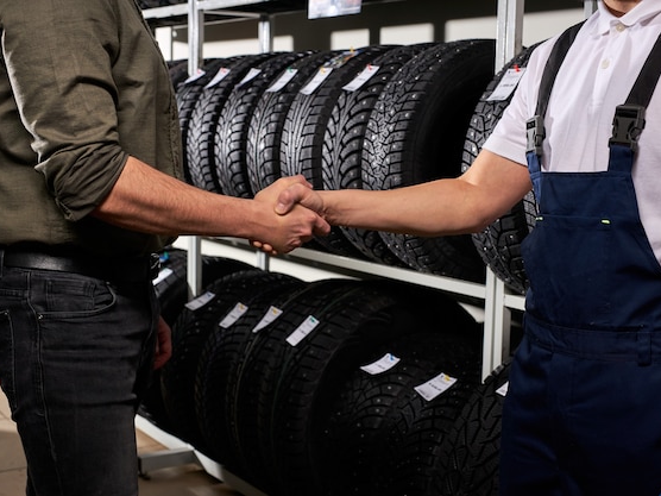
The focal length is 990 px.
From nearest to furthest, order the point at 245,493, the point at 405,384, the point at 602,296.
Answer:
the point at 602,296 → the point at 405,384 → the point at 245,493

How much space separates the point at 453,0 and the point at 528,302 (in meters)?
2.14

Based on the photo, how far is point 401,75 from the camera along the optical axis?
3.07 meters

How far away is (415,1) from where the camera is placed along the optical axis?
3952 mm

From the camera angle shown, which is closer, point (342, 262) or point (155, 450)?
point (342, 262)

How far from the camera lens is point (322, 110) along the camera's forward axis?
3.26m

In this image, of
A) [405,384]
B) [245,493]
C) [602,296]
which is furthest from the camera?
[245,493]

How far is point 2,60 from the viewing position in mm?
1962

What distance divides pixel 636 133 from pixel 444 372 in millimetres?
1478

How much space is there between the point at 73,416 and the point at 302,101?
1.64m

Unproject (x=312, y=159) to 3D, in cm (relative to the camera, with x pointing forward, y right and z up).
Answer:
(325, -6, 29)

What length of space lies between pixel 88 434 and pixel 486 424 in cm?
113

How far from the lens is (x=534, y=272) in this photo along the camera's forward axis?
1.87 meters

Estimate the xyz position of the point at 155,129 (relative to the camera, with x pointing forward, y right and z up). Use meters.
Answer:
(2.12, -0.38, 0.26)

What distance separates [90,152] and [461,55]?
147 centimetres

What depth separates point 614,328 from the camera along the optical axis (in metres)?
1.73

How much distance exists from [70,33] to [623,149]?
3.44 feet

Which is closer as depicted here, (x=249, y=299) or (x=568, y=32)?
(x=568, y=32)

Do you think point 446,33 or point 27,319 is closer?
point 27,319

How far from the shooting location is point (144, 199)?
6.49 ft

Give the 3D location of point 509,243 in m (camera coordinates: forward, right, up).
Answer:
(2.60, 0.47, 0.01)

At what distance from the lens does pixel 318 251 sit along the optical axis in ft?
12.4

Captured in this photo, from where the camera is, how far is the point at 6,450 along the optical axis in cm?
425
